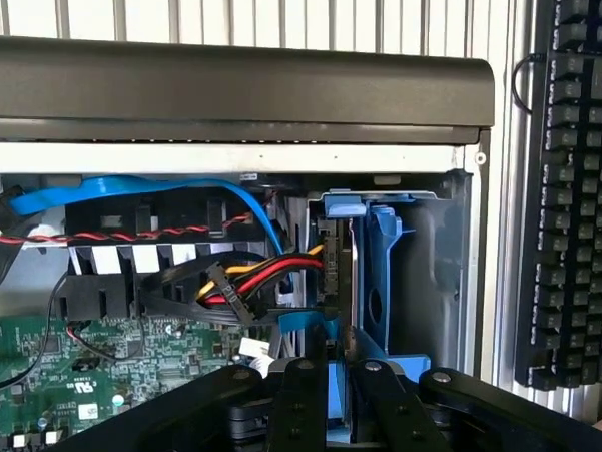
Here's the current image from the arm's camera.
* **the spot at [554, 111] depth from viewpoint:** 319 mm
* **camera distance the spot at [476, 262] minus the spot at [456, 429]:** 65 mm
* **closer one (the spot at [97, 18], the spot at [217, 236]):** The spot at [217, 236]
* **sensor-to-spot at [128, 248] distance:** 206 mm
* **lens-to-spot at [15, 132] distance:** 132 mm
